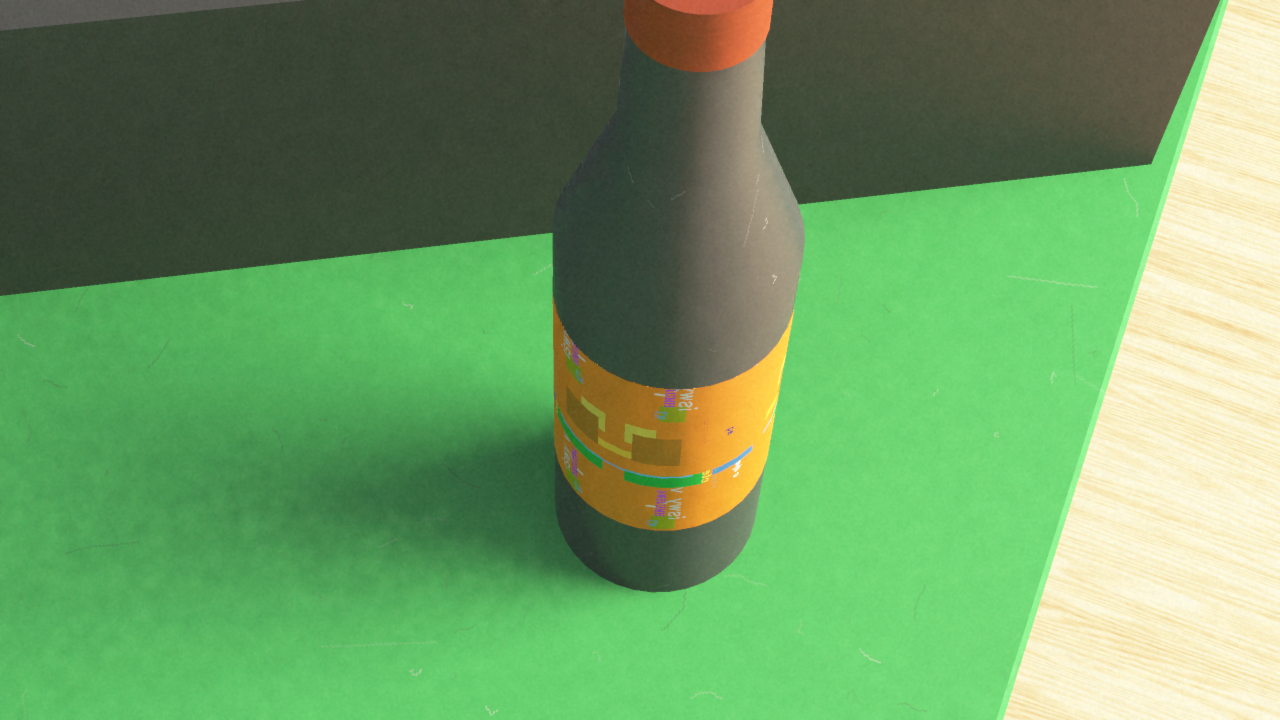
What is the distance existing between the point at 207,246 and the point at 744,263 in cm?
23.0

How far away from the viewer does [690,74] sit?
0.391m

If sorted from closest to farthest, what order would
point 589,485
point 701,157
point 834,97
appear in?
point 701,157
point 589,485
point 834,97

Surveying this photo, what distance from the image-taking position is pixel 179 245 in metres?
0.602

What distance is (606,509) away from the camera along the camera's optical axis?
528mm

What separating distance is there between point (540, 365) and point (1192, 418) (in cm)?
89.1

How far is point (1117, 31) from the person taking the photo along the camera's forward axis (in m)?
0.587

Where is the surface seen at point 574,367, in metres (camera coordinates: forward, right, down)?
(0.480, -0.016, 0.002)

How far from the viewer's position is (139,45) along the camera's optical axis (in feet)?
1.717

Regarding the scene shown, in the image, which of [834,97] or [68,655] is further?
[834,97]

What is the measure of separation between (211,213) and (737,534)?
0.187 metres

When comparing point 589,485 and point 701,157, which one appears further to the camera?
point 589,485

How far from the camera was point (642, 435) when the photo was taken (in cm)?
48.6

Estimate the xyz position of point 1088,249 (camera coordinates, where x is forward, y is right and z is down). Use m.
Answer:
(0.632, 0.145, -0.036)

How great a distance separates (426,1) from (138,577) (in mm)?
185

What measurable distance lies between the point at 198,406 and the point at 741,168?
0.236 metres

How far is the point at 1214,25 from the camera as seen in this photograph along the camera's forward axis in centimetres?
68.4

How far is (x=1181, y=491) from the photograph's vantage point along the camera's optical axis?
4.443 feet

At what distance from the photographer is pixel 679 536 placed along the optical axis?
53.3 centimetres

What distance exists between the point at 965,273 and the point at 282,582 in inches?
9.28

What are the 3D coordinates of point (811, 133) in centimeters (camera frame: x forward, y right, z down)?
(60.6, 5.3, -7.0)

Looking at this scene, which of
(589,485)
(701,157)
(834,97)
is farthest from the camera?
(834,97)
